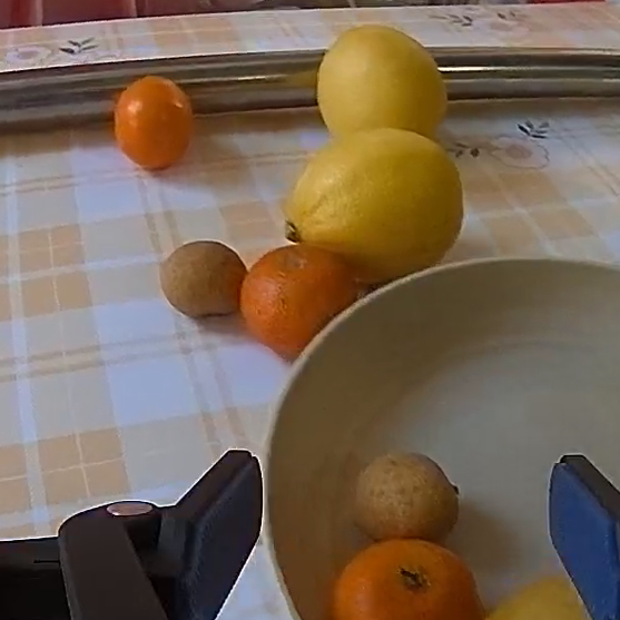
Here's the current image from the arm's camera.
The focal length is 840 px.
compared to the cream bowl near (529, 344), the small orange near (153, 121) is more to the left in this shot.
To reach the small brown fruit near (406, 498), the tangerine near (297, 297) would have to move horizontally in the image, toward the right.
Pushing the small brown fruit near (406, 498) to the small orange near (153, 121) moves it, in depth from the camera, farther
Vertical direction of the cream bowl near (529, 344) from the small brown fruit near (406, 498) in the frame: up
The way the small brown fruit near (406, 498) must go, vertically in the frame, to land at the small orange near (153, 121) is up.
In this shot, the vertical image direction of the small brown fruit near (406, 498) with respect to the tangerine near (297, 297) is down.
